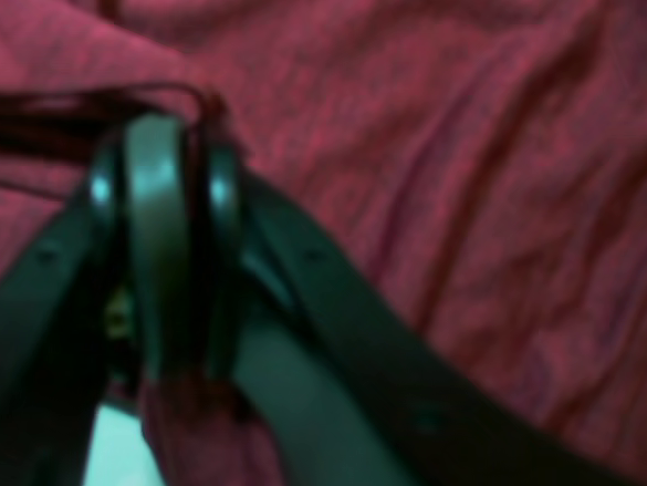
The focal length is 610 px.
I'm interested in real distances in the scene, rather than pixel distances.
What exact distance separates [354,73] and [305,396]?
0.098 metres

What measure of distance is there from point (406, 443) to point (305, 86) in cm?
10.3

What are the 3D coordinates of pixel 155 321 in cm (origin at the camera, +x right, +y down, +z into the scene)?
(-2.6, 1.2, 9.1)

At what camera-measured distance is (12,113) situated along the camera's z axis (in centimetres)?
11.0

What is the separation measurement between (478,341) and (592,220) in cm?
4.5

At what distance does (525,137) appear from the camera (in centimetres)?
16.7

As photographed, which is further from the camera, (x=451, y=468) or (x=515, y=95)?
(x=515, y=95)

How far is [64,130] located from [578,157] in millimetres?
126

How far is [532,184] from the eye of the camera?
0.164 metres

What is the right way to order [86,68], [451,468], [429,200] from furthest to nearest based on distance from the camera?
[429,200] → [86,68] → [451,468]

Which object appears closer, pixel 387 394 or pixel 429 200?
pixel 387 394

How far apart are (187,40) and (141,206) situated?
0.063 metres

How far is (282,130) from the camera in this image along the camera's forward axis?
13.8 cm

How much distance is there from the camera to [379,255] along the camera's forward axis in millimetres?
143

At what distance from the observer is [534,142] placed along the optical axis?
168mm

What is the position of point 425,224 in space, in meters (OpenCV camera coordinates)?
(0.022, -0.004, 0.145)

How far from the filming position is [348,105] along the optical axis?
148 mm

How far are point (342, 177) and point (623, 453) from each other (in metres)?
0.096

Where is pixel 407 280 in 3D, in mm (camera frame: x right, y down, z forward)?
(17, 8, 140)

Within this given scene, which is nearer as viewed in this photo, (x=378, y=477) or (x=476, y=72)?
(x=378, y=477)

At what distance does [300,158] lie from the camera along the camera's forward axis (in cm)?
13.7

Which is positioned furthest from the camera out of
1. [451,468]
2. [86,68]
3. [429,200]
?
[429,200]

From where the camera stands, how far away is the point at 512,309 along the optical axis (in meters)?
0.158
